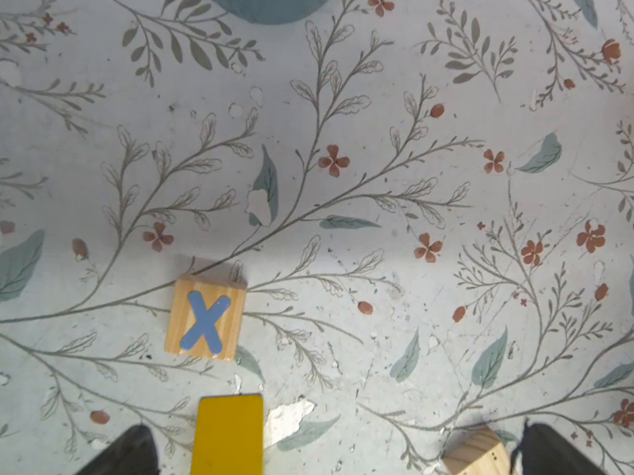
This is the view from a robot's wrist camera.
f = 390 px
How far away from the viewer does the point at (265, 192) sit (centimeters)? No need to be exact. approximately 19 centimeters
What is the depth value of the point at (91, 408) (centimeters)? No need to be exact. approximately 19 centimeters
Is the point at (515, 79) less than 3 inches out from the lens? nope
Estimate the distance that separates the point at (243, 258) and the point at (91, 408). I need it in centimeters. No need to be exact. approximately 9 centimeters
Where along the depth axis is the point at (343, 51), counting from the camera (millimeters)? approximately 186 millimeters
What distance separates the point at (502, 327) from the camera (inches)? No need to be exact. approximately 8 inches
